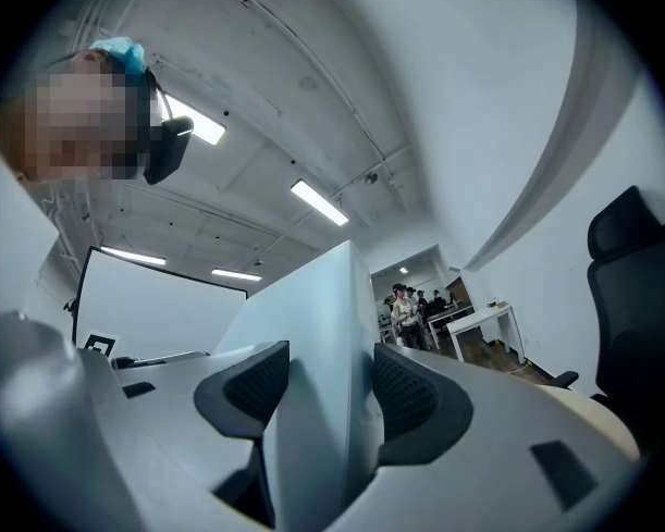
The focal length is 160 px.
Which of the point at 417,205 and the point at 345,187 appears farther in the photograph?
the point at 417,205

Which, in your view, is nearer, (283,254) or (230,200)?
(230,200)

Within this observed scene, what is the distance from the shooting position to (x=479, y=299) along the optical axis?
7.389ft

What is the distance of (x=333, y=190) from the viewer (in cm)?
251.3

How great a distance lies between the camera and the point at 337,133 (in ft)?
5.798

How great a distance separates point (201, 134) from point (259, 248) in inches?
130.67

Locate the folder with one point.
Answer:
(311, 350)

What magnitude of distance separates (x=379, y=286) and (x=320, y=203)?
4.605m

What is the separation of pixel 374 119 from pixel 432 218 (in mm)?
2262

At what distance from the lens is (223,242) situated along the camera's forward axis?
345.8cm

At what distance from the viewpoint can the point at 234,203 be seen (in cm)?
245.2

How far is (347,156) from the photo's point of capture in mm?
2116

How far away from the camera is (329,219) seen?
3.512m

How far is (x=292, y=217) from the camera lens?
322.1cm

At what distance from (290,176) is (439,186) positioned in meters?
2.111

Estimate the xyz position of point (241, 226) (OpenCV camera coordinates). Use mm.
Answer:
(-1911, -822, 3160)

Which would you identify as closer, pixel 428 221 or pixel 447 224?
pixel 447 224

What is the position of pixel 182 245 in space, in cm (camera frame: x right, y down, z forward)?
(-349.6, -48.4, 305.9)
